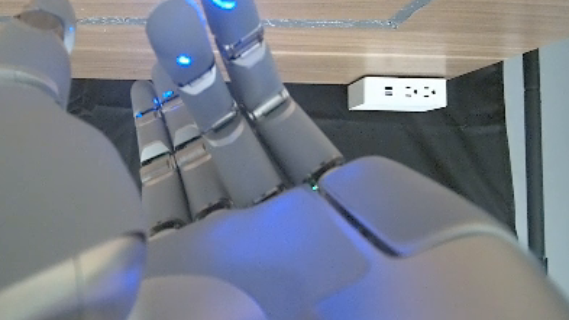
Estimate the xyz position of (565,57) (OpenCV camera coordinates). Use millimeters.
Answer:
(1120, -404, 1639)

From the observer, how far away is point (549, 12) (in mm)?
383

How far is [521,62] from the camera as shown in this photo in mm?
630

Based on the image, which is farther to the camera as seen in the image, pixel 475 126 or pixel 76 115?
pixel 475 126

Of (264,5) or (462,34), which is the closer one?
(264,5)

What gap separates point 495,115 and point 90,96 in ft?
2.376

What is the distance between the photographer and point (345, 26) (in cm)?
38.7

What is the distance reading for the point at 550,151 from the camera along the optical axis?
1.615 meters

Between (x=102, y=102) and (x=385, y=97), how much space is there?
51.5cm

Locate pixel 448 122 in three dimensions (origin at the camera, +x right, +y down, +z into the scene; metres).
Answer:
(0.284, -0.067, 0.675)

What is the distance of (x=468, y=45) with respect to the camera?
46.9cm

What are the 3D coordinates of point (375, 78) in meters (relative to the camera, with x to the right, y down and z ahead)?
(0.145, -0.128, 0.592)

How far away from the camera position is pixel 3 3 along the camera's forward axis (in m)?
0.264

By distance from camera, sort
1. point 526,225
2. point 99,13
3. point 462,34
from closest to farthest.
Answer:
point 99,13 < point 462,34 < point 526,225

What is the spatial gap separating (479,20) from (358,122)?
0.288 meters

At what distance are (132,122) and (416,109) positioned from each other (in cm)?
52.3

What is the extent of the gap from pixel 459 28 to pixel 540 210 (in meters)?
0.353

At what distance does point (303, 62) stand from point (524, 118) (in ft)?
1.224

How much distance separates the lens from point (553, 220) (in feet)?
5.276

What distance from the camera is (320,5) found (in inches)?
12.92

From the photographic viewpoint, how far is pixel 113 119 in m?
0.557

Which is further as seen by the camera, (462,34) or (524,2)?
(462,34)

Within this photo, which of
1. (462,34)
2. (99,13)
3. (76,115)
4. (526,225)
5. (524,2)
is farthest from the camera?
(526,225)
